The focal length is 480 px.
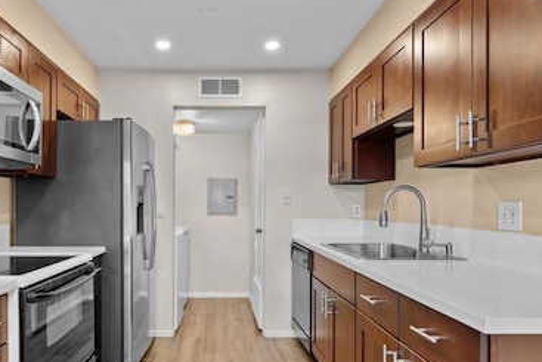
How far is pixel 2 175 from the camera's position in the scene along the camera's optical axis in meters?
2.76

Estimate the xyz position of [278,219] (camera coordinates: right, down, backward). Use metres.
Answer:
(0.05, 0.36, -4.41)

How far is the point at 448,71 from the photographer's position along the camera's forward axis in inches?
86.4

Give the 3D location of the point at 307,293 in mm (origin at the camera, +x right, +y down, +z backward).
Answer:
(272, 870, -3722)

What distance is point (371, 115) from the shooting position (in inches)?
129

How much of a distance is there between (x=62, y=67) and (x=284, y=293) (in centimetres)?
267

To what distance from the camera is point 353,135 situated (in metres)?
3.70

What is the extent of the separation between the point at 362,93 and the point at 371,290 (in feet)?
5.50

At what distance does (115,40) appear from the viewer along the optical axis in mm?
3621

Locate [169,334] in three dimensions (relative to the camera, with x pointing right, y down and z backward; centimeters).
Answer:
(-92, 138, -418)

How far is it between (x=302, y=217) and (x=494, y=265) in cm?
225

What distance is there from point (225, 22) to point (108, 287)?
6.51ft

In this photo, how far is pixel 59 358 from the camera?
2083 millimetres

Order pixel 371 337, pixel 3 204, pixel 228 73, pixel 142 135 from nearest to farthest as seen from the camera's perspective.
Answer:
pixel 371 337 → pixel 3 204 → pixel 142 135 → pixel 228 73

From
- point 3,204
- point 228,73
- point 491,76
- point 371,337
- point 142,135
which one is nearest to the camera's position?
point 491,76

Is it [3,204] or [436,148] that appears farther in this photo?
[3,204]

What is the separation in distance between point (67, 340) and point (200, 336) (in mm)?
2209

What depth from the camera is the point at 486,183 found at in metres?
2.44

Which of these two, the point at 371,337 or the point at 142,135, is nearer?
the point at 371,337

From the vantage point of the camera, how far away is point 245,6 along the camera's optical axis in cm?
314

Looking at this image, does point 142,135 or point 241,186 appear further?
point 241,186

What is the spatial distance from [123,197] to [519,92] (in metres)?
2.35

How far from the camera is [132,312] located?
10.5 feet
